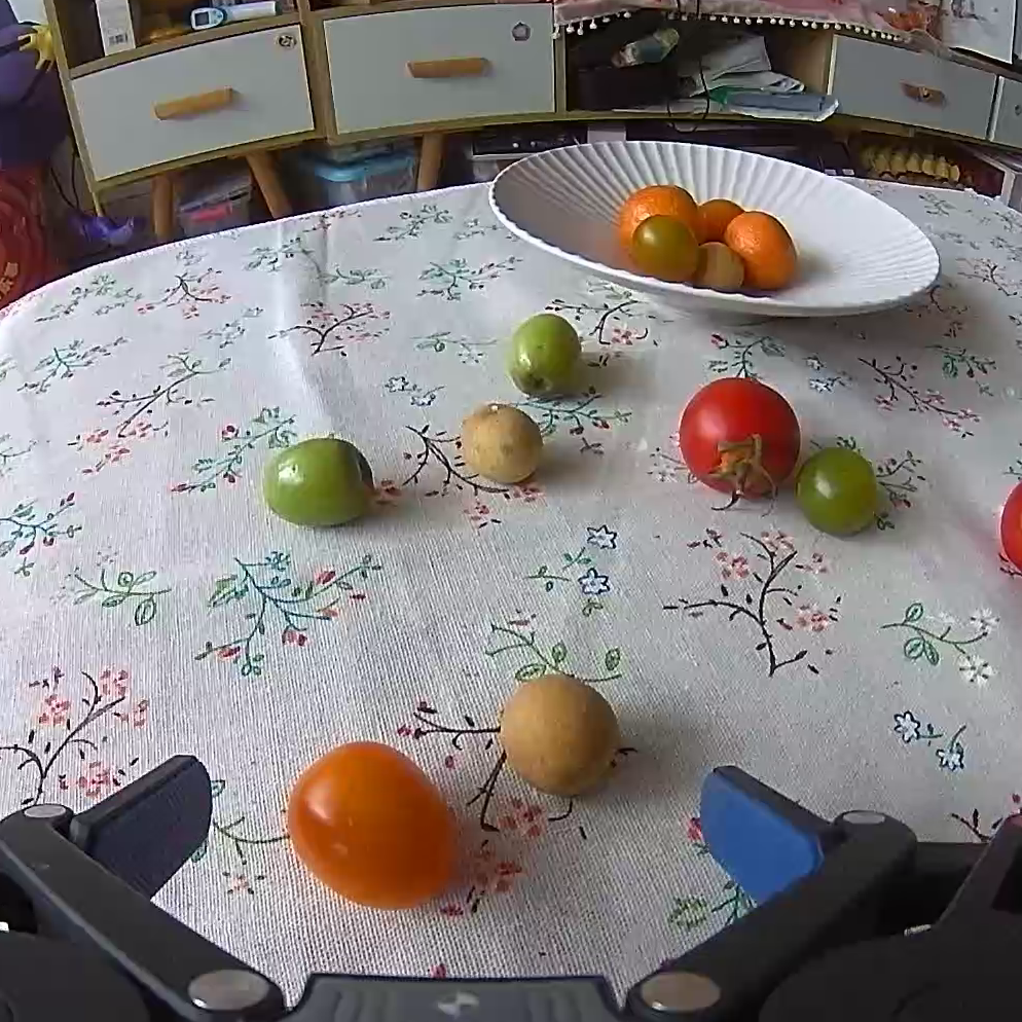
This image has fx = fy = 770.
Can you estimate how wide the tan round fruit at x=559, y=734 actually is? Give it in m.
0.027 m
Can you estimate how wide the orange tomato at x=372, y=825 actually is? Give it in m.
0.037 m
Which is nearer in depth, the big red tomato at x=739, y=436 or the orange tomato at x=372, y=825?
the orange tomato
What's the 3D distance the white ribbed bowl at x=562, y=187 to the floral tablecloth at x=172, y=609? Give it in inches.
11.0 in
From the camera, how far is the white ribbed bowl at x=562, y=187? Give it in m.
0.344 m
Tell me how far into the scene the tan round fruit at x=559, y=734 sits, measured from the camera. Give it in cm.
15.8 cm
